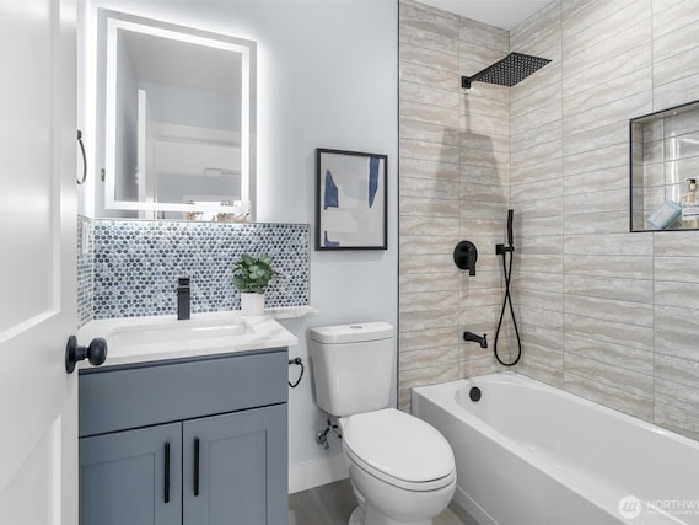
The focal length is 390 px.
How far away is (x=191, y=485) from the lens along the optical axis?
1.20m

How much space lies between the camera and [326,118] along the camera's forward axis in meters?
2.02

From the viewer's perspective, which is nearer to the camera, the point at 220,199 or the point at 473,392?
the point at 220,199

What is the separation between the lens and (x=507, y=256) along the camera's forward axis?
2.53 metres

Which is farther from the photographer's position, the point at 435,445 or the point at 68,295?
the point at 435,445

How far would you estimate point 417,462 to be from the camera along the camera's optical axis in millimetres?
1423

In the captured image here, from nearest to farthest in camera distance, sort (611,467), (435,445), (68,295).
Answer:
(68,295) → (435,445) → (611,467)

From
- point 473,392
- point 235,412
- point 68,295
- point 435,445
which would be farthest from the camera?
point 473,392

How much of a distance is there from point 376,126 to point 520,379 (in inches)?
68.2

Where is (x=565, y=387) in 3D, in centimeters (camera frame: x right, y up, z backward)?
(120, -70, -220)

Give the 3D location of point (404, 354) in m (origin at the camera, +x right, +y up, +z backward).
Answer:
(0.31, -0.53, -2.23)

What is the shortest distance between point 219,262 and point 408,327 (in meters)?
1.10

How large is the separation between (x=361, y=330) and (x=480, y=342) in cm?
81

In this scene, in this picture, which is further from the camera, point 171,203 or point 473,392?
point 473,392

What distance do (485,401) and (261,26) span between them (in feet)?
7.77

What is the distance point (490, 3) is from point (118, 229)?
2330 mm

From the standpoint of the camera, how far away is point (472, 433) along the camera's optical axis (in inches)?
70.9

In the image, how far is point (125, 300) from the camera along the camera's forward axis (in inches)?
64.0

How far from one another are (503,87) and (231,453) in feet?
8.41

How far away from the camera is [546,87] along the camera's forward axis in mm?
2310

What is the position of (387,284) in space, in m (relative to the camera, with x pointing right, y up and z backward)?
(0.21, -0.12, -2.18)

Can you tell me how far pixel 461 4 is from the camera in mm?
2253

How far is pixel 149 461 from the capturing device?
115cm
